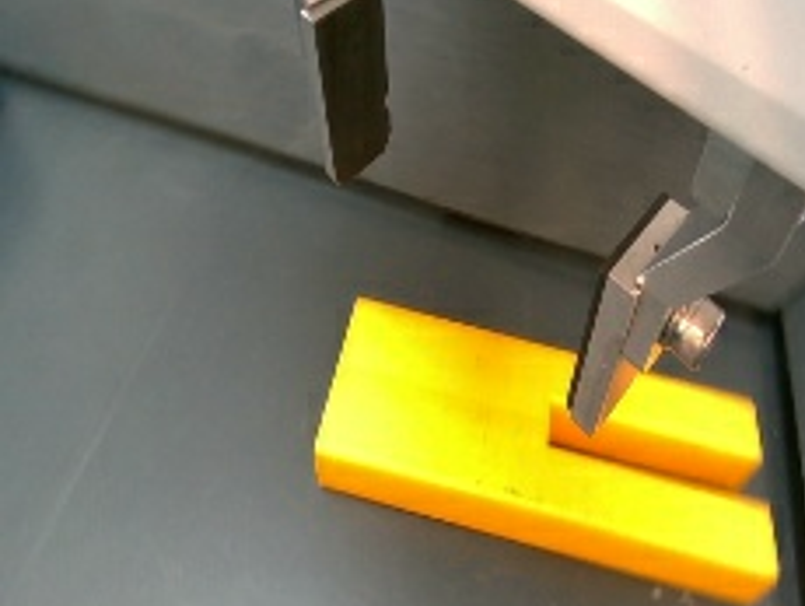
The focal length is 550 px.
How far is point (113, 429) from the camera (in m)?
0.196
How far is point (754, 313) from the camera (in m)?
0.240
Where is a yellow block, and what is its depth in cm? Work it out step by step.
Location: (425, 415)
Edges: (335, 388), (769, 511)
Span in the image = sqrt((769 - 335)^2 + (511 - 388)^2) = 451 px
Actual span ≈ 14.8 cm
Distance = focal length * actual span / span in the image = 550 * 14.8 / 451 = 18.0 cm
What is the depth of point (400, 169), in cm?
25.1
